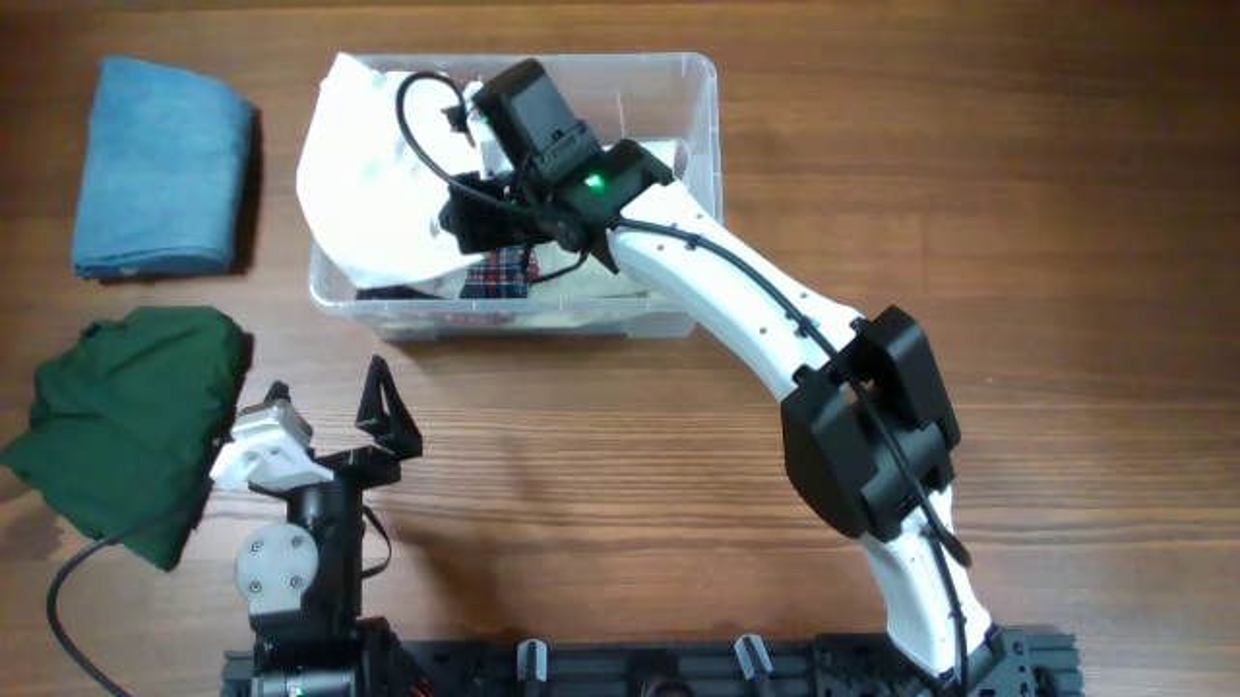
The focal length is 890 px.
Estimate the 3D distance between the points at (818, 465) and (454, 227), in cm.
44.2
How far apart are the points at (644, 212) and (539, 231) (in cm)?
15.8
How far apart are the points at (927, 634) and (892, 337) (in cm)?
26.2
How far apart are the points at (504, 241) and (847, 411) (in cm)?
36.8
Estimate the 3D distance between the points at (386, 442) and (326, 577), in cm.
12.6
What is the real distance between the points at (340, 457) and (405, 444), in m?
0.052
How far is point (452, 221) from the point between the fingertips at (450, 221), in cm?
1.5
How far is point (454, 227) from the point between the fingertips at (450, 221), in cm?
2.1
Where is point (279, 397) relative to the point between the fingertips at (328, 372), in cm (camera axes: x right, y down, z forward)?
-4.4, 2.2, 0.7
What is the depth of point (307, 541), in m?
0.595
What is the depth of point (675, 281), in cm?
56.9
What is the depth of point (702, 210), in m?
0.576
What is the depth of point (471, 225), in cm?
72.9
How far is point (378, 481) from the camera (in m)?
0.721
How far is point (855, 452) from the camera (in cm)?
49.9
